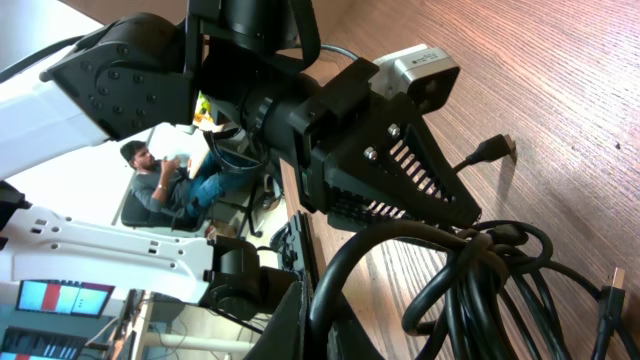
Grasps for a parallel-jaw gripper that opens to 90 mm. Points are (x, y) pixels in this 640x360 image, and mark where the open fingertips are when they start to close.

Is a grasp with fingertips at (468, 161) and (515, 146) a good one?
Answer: No

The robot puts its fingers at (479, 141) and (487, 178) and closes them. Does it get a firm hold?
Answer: Yes

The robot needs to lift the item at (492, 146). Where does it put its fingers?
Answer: [[489, 133], [491, 176]]

